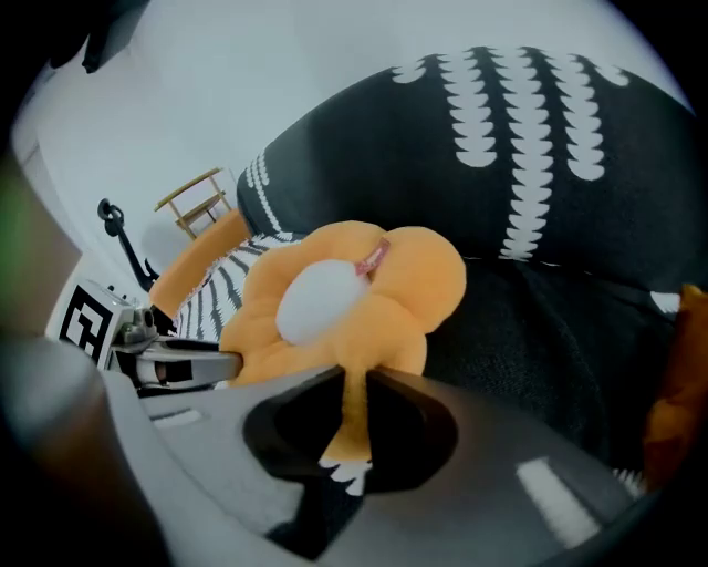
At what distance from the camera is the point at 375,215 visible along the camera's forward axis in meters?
0.303

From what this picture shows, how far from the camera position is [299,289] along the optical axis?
0.575ft

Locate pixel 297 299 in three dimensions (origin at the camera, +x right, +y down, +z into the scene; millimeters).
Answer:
(-62, 16, 171)

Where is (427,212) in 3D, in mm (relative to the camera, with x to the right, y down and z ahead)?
(113, -115, 245)

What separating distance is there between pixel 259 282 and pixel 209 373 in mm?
124

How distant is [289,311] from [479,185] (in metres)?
0.289

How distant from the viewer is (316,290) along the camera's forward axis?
170mm

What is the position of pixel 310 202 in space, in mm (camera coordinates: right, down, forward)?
(-115, -204, 386)

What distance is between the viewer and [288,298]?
17.8cm

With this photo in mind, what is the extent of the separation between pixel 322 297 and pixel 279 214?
45.1cm

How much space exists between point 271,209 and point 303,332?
1.665ft

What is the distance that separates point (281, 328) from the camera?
0.551ft

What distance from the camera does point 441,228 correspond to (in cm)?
24.6

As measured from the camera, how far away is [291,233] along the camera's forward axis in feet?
1.633

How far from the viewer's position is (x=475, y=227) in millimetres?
214

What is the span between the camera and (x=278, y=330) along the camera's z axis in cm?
16.9
